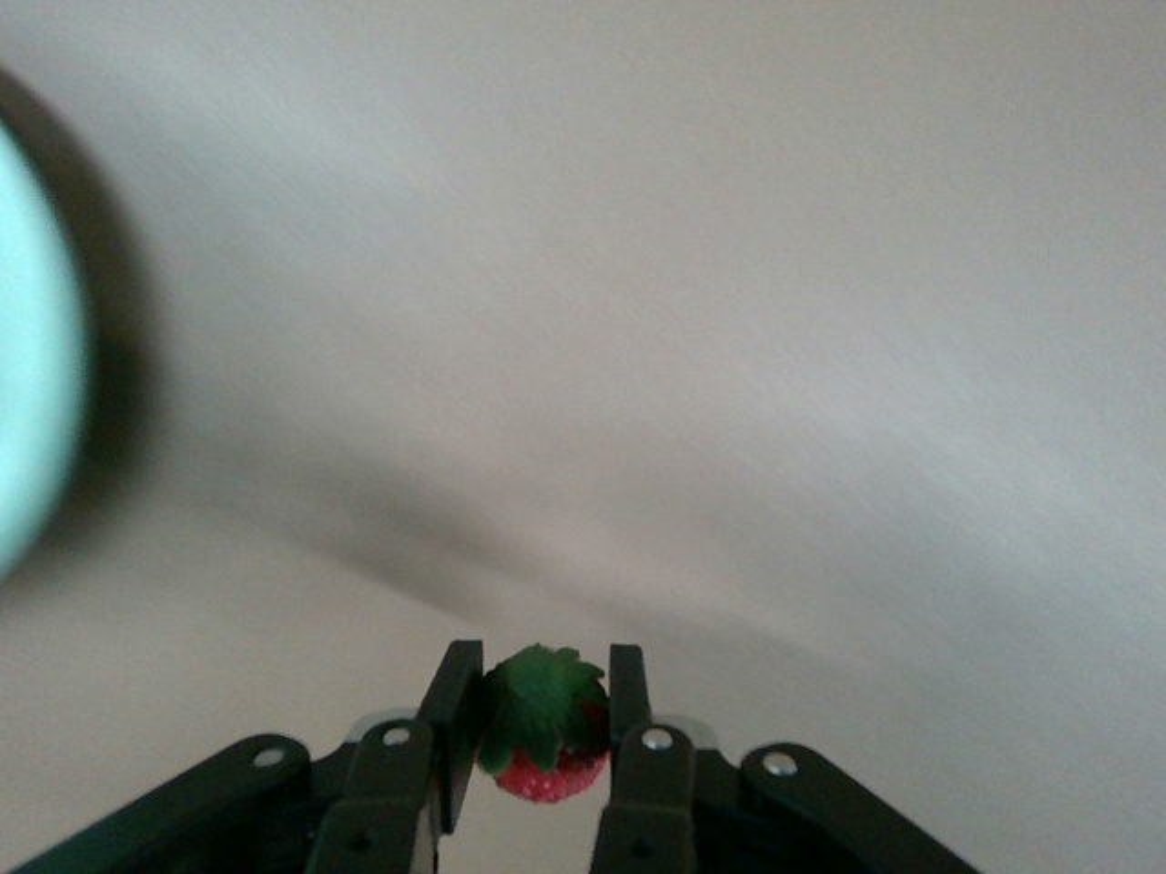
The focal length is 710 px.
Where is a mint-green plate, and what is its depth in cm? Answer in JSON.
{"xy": [42, 295], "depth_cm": 19.1}
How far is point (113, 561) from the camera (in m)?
0.229
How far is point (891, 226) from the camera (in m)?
0.216
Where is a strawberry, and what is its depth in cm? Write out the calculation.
Location: (543, 741)
Edges: (543, 647), (543, 802)
Size in pixels = 802 - 647 = 155 px
Real size: about 3.0 cm
Distance from the camera = focal length * real size / size in pixels = 710 * 3.0 / 155 = 13.7 cm
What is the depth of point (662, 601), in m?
0.234
